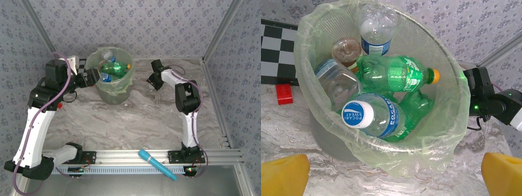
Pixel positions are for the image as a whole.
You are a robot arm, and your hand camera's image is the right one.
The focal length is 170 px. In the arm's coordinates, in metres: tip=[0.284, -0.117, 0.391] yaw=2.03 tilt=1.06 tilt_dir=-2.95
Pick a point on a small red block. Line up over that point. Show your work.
Small red block: pixel (284, 94)
Where the gripper would land: (323, 192)
Offset right in the picture ≈ -0.136 m
Offset up in the picture ≈ 0.211 m
Picture right, in the arm's axes = (cos(yaw), sin(yaw)) = (cos(2.03), sin(2.03)) = (-0.443, 0.896)
Picture up, in the arm's axes = (-sin(yaw), cos(yaw)) = (-0.896, -0.443)
Move = offset right × picture right + offset up × picture up = -0.136 × (-0.443, 0.896) + 0.211 × (-0.896, -0.443) = (-0.129, -0.215) m
Target = tip + move = (0.284, -0.117) + (-0.129, -0.215) = (0.155, -0.332) m
Distance to move = √((-0.129)² + (-0.215)²) = 0.251 m
Lined up already (within 0.02 m)? 0.251 ≥ 0.02, so no
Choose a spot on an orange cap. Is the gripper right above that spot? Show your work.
Orange cap: pixel (436, 76)
Where the gripper would land: (323, 192)
Offset right in the picture ≈ 0.144 m
Offset up in the picture ≈ 0.192 m
Picture right, in the arm's axes = (cos(yaw), sin(yaw)) = (cos(2.03), sin(2.03)) = (-0.443, 0.896)
Picture up, in the arm's axes = (-sin(yaw), cos(yaw)) = (-0.896, -0.443)
Move = offset right × picture right + offset up × picture up = 0.144 × (-0.443, 0.896) + 0.192 × (-0.896, -0.443) = (-0.236, 0.044) m
Target = tip + move = (0.284, -0.117) + (-0.236, 0.044) = (0.048, -0.073) m
Distance to move = √((-0.236)² + 0.044²) = 0.240 m
Lined up (within 0.02 m)? 0.240 ≥ 0.02, so no
